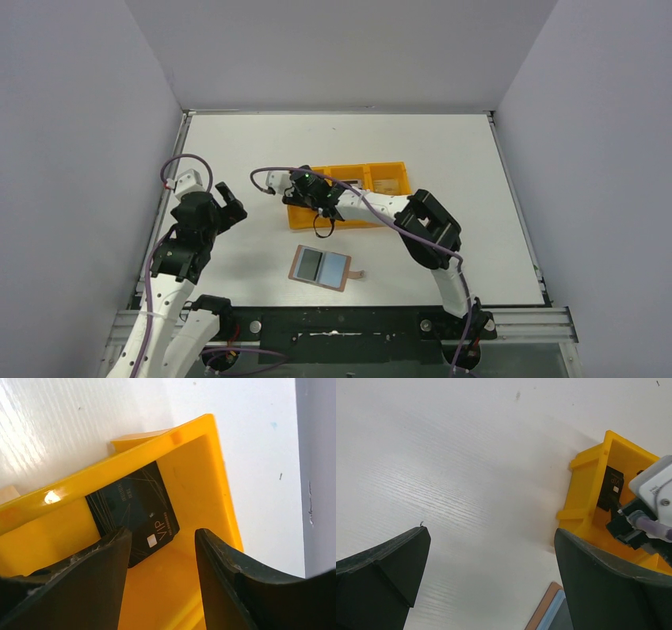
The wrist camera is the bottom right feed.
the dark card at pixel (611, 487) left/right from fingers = 19.8 centimeters right
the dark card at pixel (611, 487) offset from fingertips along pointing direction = 19.3 centimeters
